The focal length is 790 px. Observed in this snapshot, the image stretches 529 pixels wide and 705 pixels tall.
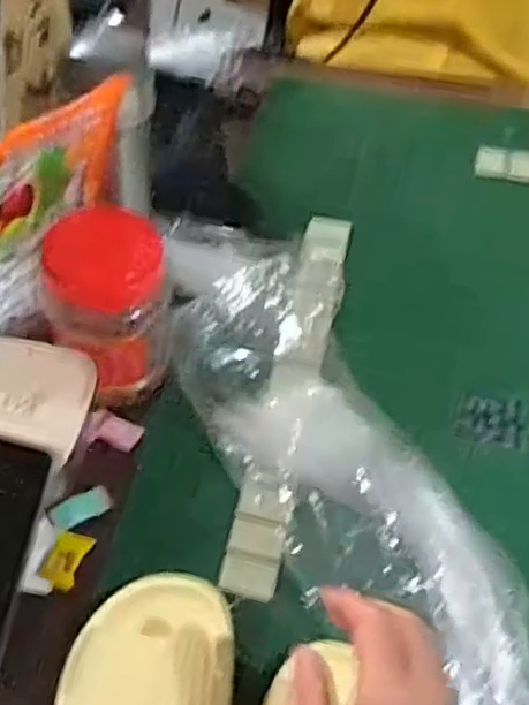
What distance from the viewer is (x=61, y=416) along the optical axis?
53.3cm

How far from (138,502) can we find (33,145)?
10.10 inches

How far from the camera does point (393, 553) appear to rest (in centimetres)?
54.7

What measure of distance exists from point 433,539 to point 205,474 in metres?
0.17

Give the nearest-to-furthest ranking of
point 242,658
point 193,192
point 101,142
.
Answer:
point 242,658, point 101,142, point 193,192

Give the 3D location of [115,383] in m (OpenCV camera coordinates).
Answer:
(-0.115, 0.023, 0.597)

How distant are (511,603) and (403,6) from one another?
74.7 centimetres

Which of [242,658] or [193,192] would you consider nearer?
[242,658]

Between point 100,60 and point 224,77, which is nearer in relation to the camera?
point 100,60

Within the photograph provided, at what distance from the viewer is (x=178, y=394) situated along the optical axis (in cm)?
63.0

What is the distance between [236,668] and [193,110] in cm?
54.1

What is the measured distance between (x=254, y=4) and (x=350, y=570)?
0.88m

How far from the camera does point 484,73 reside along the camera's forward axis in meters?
1.07

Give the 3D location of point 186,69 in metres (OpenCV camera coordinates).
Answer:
(-0.078, -0.265, 0.788)

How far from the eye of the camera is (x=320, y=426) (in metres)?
0.60

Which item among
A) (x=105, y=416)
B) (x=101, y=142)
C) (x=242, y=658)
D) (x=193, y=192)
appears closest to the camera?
(x=242, y=658)

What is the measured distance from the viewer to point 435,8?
1.01 m

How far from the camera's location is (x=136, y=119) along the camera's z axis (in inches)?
23.02

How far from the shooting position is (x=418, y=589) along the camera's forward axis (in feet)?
1.74

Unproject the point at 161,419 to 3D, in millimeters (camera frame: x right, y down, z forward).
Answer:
(-82, 54, 617)

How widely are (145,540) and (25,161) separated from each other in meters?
0.27

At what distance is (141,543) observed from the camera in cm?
55.1
